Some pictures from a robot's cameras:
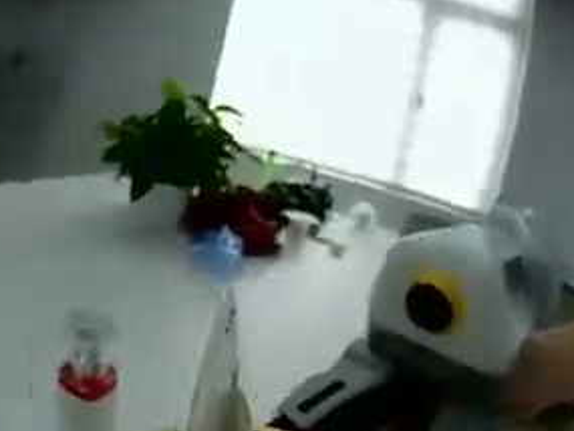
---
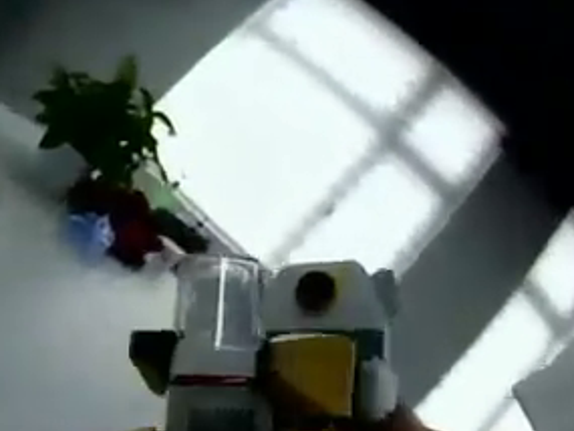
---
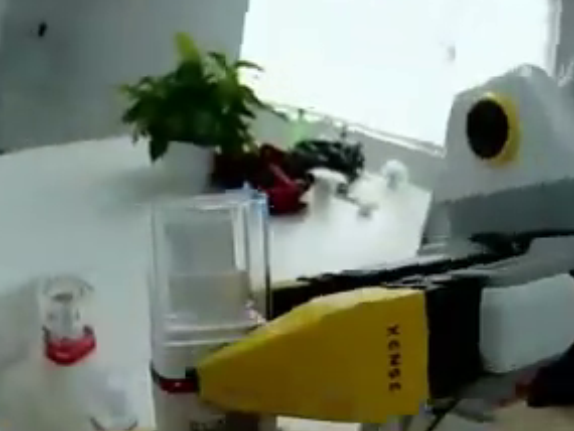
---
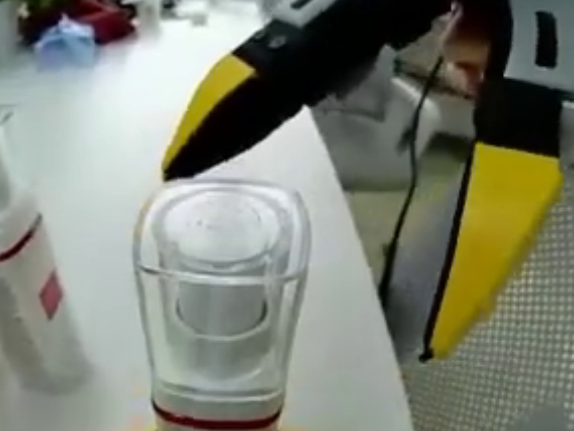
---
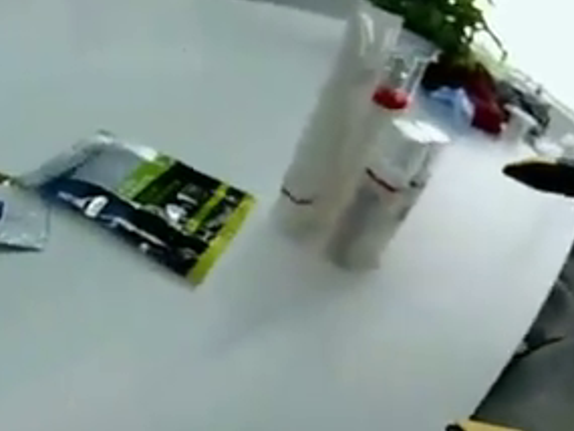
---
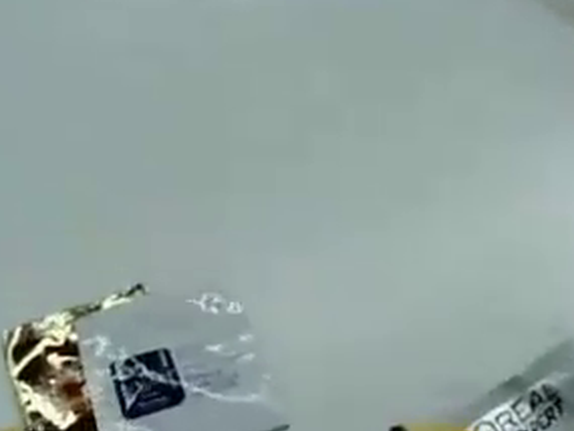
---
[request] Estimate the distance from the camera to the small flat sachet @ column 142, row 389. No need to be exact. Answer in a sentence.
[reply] It's roughly 13 centimeters from the lens.
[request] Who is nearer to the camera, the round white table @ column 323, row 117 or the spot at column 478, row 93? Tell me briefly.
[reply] Looks like the round white table @ column 323, row 117.
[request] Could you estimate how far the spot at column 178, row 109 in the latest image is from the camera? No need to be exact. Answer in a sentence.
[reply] That's 23 centimeters.
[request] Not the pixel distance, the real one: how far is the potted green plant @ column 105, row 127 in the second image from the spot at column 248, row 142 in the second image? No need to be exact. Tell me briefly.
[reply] approx 153 centimeters
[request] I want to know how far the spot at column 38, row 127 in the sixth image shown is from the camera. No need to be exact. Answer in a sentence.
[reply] It's about 21 centimeters away.
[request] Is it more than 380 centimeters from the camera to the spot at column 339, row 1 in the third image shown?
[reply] Nope
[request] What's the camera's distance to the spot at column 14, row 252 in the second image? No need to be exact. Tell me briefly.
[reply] Estimated at 53 centimeters.
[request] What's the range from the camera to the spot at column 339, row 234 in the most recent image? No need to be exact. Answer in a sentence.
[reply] I'd say 19 centimeters.
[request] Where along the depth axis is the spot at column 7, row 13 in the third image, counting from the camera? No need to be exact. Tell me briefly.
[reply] Close to 269 centimeters.
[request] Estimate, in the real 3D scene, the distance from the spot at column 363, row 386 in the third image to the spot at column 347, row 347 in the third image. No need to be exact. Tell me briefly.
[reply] Just about 1 centimeter.
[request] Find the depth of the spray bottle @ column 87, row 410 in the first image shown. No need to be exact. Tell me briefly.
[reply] 25 centimeters or so.
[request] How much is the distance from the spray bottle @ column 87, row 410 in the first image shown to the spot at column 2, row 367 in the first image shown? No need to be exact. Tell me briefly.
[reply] Roughly 24 centimeters.
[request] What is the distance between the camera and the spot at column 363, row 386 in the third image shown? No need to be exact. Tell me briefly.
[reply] Around 8 centimeters.
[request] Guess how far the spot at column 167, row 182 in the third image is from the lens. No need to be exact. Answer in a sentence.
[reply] That's 105 centimeters.
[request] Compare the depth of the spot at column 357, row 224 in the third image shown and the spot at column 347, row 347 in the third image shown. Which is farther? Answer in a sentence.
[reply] The spot at column 357, row 224 in the third image shown is the farther one.
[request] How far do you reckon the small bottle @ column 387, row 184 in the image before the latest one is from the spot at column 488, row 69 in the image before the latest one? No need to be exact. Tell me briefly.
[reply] Looks like 98 centimeters.
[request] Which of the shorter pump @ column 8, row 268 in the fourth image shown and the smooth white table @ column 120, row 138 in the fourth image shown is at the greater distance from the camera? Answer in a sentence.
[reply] The smooth white table is further.
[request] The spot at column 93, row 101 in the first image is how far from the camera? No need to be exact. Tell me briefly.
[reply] 255 centimeters.
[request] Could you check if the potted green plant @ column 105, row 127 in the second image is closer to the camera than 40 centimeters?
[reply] Nope
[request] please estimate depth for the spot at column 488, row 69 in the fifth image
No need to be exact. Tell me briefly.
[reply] Roughly 105 centimeters.
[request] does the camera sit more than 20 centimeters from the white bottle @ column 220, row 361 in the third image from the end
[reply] Nope
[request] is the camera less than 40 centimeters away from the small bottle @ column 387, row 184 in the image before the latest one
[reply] Yep
